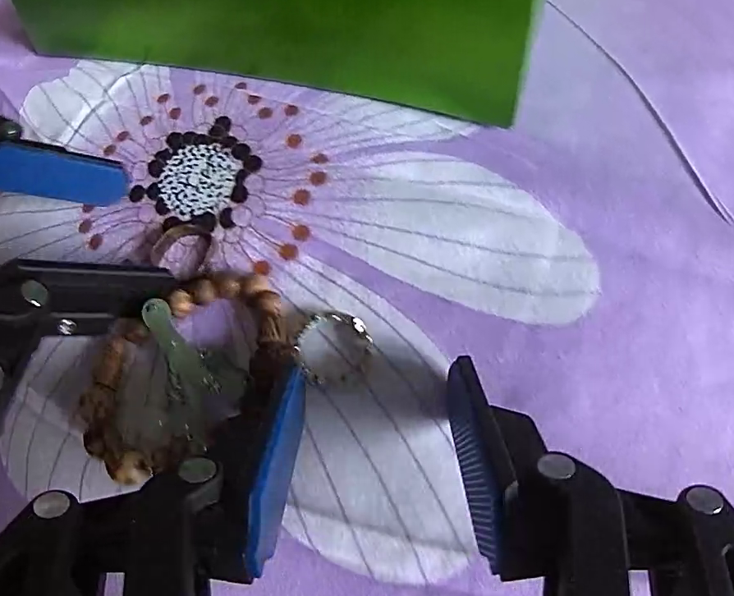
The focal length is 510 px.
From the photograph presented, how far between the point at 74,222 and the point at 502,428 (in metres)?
0.164

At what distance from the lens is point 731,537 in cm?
5.7

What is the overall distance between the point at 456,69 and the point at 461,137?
26mm

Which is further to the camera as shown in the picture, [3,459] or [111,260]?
[111,260]

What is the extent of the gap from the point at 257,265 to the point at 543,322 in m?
0.087

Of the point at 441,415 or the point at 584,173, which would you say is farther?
the point at 584,173

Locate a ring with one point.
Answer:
[337, 340]

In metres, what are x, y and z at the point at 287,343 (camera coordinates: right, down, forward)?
(-0.022, 0.013, 0.136)

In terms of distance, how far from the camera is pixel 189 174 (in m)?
0.173

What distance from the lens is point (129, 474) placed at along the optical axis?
0.116 m

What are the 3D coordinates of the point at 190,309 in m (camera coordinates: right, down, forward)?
(-0.052, 0.004, 0.144)

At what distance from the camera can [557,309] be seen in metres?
0.139

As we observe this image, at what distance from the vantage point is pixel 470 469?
9.6 cm

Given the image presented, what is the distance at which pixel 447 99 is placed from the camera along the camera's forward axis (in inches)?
6.76

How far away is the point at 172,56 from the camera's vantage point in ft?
0.656

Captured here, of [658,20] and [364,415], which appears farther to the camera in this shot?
[658,20]

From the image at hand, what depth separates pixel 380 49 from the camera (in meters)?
0.162

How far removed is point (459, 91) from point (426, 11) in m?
0.034
